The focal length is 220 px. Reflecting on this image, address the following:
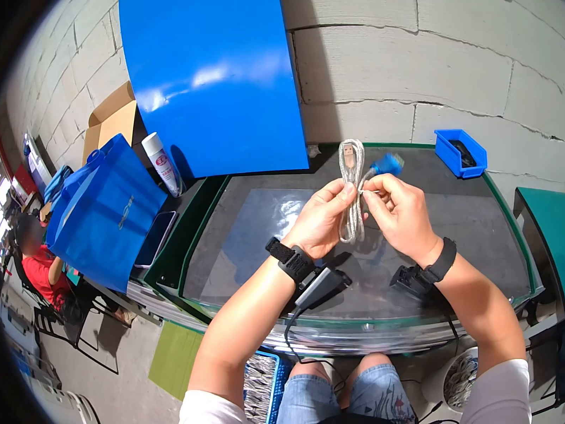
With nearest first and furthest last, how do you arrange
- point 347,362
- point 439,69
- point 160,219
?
point 439,69 → point 160,219 → point 347,362

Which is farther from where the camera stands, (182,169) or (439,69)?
(182,169)

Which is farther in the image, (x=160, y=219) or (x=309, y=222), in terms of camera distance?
(x=160, y=219)

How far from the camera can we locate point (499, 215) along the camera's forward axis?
29.4 centimetres

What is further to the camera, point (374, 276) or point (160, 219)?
point (160, 219)

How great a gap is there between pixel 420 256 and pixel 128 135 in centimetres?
76.8

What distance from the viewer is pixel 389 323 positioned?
0.253 meters

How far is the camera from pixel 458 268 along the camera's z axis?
0.652ft

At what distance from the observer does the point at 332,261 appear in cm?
34.3

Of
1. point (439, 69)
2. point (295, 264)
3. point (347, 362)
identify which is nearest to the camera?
point (295, 264)

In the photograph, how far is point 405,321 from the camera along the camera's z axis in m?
0.244

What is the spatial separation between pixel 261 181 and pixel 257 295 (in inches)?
13.27

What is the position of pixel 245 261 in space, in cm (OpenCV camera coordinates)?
(-6.8, 8.8, 38.6)

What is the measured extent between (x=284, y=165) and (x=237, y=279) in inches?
10.82

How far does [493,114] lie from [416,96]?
0.868ft

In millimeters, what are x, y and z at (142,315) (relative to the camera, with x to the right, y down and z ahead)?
(-1159, 800, 1333)

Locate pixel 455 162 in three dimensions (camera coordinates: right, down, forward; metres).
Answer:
(0.404, -0.120, 0.383)

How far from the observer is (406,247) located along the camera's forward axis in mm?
229

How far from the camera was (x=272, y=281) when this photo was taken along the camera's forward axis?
262mm

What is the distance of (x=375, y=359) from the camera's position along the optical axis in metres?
0.500

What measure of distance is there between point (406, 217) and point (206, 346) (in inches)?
12.27

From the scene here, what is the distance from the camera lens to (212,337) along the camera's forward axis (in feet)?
0.821

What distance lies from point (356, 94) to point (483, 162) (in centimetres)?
37.3
